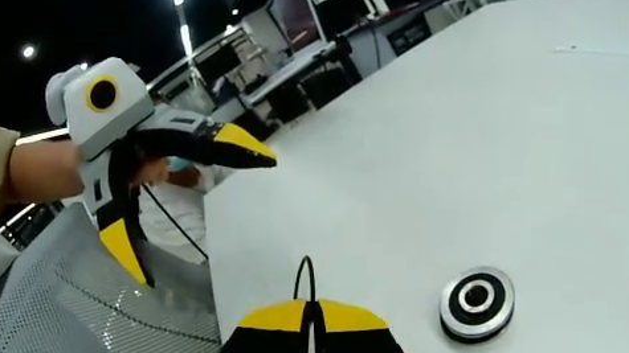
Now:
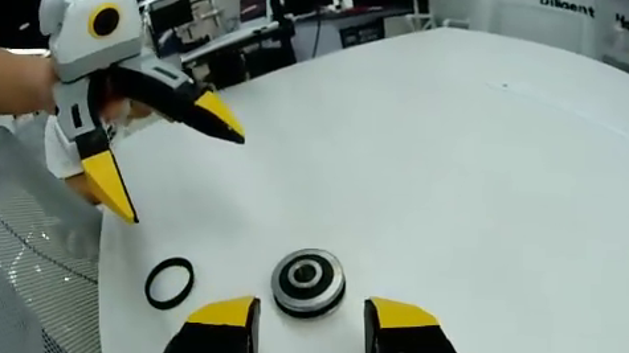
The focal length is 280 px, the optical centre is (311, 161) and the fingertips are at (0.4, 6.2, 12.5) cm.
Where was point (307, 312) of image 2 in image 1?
[479, 337]
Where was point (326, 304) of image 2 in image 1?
[498, 326]
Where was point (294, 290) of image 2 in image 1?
[466, 315]
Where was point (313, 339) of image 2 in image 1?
out of view
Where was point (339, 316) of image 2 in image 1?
[508, 339]
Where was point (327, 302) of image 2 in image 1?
[500, 324]
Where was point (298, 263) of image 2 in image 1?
[468, 285]
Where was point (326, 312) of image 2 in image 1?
[496, 335]
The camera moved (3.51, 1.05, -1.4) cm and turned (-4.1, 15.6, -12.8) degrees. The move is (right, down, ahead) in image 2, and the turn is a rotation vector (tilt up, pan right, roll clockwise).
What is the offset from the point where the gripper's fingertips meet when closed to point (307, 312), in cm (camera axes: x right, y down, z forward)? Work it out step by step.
Match in image 1: (479, 337)
Lens distortion: too large to triangulate
Depth ≈ 13.7 cm
Right of the camera ≈ -0.2 cm
Down from the camera ≈ 8.3 cm
Offset = (right, down, depth) - fingertips = (-0.2, 8.3, 13.7) - (0.4, 6.2, 12.5) = (-0.6, 2.1, 1.2) cm
Between the fingers? no
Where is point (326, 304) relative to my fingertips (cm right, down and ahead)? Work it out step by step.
Match in image 1: (498, 326)
Lens distortion: too large to triangulate
Depth ≈ 13.5 cm
Right of the camera ≈ 0.8 cm
Down from the camera ≈ 7.6 cm
Offset = (right, down, depth) - fingertips = (0.8, 7.6, 13.5) - (0.4, 6.2, 12.5) = (0.4, 1.4, 1.0) cm
Between the fingers? maybe
